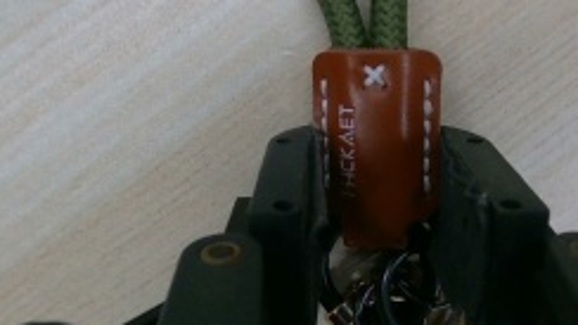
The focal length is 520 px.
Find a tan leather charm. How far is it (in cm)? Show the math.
Pixel: (377, 112)
Opposite edges: (376, 51), (376, 247)
Apparent size = 247 − 51 = 196 px
True size ≈ 3.5 cm
Depth = focal length × true size ÷ apparent size = 520 × 3.5 ÷ 196 = 9.3 cm
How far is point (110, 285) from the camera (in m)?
0.116
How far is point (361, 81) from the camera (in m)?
0.087
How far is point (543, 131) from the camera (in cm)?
11.7
